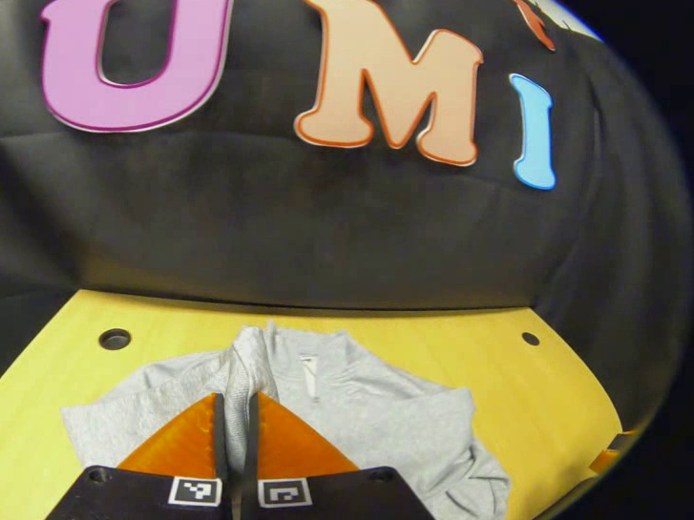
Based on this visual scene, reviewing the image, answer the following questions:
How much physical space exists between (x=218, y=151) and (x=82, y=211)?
22.8 centimetres

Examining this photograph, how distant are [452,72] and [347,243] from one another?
1.253 ft

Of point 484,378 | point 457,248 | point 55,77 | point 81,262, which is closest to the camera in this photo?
point 55,77

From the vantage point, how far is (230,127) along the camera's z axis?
1.099 feet

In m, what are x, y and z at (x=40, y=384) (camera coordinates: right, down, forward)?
(-0.358, 0.186, 0.202)

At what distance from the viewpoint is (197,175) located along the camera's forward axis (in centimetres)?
35.5

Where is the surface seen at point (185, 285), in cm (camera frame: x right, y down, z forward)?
(-25.8, 4.9, 44.1)

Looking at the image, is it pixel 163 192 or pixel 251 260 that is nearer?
pixel 163 192

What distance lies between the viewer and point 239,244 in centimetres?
43.3

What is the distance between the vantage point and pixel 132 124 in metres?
0.278

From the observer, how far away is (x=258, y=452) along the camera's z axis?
8.2 cm

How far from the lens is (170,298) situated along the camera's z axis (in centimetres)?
45.5

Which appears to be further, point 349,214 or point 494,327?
point 494,327

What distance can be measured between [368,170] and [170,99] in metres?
0.292

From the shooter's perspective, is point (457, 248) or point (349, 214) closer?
point (349, 214)

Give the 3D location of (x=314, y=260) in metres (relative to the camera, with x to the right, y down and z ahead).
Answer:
(-0.052, 0.000, 0.487)

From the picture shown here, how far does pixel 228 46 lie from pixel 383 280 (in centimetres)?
48.1

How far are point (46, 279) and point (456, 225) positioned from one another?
74.3cm

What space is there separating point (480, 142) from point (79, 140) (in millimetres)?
621

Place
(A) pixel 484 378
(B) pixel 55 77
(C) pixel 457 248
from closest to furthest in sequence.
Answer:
(B) pixel 55 77
(A) pixel 484 378
(C) pixel 457 248

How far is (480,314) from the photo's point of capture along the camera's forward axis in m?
0.660

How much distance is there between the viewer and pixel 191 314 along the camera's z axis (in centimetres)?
43.9

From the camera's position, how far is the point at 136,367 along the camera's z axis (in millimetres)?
300
